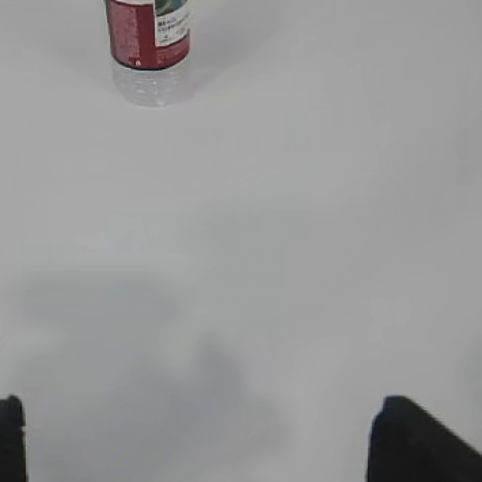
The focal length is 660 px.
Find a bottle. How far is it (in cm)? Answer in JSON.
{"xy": [148, 10], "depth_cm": 46.9}
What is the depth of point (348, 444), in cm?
36.0
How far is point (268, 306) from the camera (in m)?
0.41
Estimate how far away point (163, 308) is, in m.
0.41
